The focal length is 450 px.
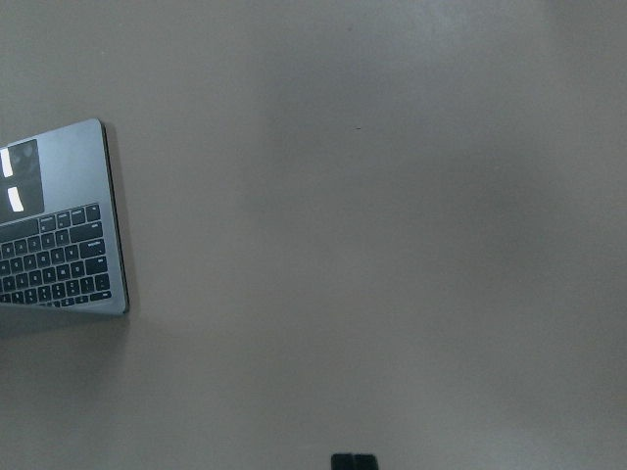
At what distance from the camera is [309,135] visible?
1.417ft

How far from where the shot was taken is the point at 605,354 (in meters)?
0.36

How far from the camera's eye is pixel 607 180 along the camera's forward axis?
36.3 centimetres

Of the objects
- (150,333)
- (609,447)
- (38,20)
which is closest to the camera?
(609,447)

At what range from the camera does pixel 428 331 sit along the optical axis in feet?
1.29

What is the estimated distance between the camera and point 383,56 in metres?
0.42

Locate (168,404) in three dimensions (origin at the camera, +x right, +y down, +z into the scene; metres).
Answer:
(-0.149, 0.174, 0.459)

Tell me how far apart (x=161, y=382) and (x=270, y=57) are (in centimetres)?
34.5

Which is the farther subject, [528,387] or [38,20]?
[38,20]

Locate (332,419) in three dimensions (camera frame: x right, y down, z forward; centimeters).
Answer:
(1.6, 17.0, 41.4)

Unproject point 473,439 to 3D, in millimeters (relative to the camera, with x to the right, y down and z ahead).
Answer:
(134, 173, 381)

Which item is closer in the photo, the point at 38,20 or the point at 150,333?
the point at 150,333

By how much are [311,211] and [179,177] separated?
14.5 centimetres

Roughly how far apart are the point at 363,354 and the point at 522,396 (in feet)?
0.44

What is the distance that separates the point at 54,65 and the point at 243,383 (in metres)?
0.41

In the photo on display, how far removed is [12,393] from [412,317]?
458 millimetres

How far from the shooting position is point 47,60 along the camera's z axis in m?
0.52

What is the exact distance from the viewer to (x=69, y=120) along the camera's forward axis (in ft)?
1.66

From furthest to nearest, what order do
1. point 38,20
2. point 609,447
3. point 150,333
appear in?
point 38,20 → point 150,333 → point 609,447

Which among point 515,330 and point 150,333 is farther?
point 150,333

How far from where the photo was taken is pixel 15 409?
0.51 meters

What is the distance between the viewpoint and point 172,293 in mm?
462

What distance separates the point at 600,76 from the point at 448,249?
185 millimetres
